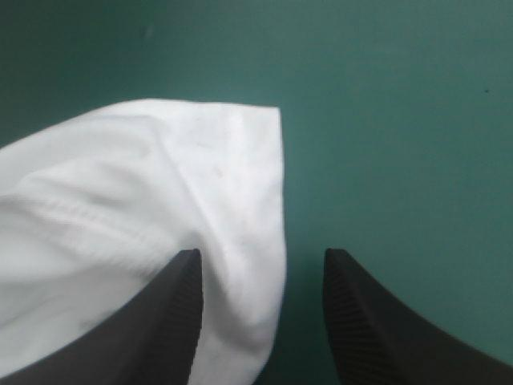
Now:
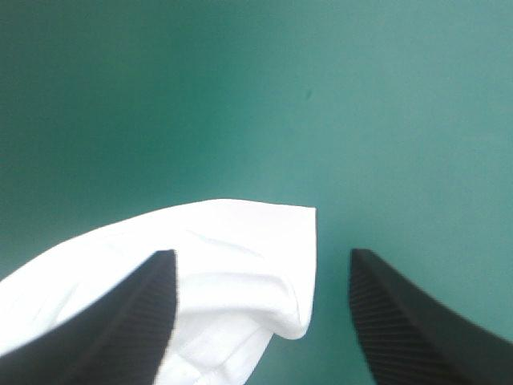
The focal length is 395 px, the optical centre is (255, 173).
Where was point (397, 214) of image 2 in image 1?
[286, 172]
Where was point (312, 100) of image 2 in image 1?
[146, 45]
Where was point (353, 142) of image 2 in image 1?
[212, 89]
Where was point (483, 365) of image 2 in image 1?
on the gripper
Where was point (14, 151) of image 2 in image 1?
out of view
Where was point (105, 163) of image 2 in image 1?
out of view
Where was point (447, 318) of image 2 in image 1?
on the gripper
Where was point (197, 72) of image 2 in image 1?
out of view
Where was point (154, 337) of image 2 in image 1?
on the gripper
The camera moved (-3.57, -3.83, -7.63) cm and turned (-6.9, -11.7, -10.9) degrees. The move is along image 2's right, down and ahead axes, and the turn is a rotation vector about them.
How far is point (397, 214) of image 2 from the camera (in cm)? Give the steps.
Same point in image 1: (286, 172)
Lens distortion: small
Corrected for the turn = (286, 172) rotated by (6.9, 11.7, 10.9) degrees = (374, 137)
Parallax in y = 137 − 214 = -77 px
Pixels from centre = 137 − 173 = -36 px
Depth = (focal length × move down − pixels from centre × move ahead) / parallax = (395 × (-3.83) − (-36) × (-7.63)) / (-77) = (-1512.85 − 274.68) / (-77) = -1787.53 / (-77) = 23.2 cm
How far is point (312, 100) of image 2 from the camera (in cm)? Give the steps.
Same point in image 1: (146, 45)
Lens distortion: small
Corrected for the turn = (146, 45) rotated by (6.9, 11.7, 10.9) degrees = (257, -17)
Parallax in y = -17 − 100 = -117 px
Pixels from centre = -17 − 173 = -190 px
Depth = (focal length × move down − pixels from centre × move ahead) / parallax = (395 × (-3.83) − (-190) × (-7.63)) / (-117) = (-1512.85 − 1449.7) / (-117) = -2962.55 / (-117) = 25.3 cm
